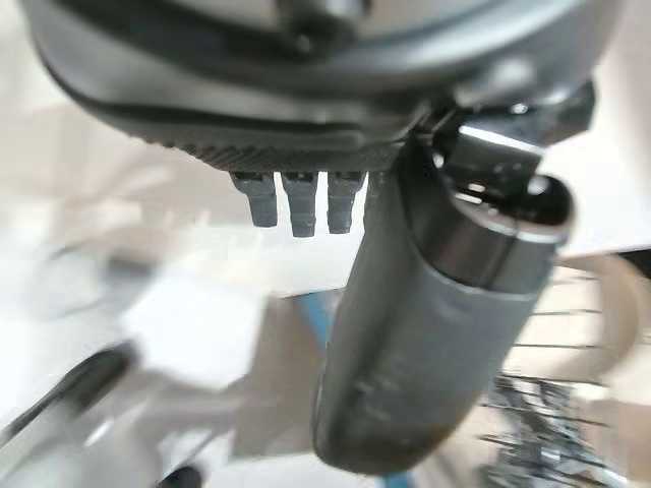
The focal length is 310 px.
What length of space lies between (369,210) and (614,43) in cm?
16.5

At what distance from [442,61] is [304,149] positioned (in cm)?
3.1

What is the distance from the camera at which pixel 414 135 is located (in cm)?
6.1

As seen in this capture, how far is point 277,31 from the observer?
0.042m

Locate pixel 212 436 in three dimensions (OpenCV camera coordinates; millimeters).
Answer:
(-262, 366, 639)

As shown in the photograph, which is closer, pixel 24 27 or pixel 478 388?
pixel 478 388

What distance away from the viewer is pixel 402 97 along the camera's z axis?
0.050m

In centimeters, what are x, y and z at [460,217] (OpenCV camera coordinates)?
(1.9, -0.6, 4.8)

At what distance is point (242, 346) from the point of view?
0.626 meters

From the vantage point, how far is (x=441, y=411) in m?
0.067

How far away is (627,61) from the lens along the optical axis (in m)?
0.147

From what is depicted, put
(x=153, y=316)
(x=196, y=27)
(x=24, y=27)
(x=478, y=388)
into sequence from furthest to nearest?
(x=153, y=316)
(x=24, y=27)
(x=478, y=388)
(x=196, y=27)

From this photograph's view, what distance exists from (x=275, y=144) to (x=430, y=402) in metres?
0.063

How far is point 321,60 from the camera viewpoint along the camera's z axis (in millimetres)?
45

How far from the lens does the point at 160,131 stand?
2.42 inches

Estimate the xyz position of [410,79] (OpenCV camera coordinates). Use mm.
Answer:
(11, -28, 47)

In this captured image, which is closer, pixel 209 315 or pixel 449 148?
pixel 449 148

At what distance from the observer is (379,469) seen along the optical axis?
8.1cm

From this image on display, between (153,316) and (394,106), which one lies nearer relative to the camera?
(394,106)

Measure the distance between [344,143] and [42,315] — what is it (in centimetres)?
68.6

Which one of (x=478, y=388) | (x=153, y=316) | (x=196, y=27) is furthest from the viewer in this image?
(x=153, y=316)

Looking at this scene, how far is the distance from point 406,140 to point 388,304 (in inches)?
1.30
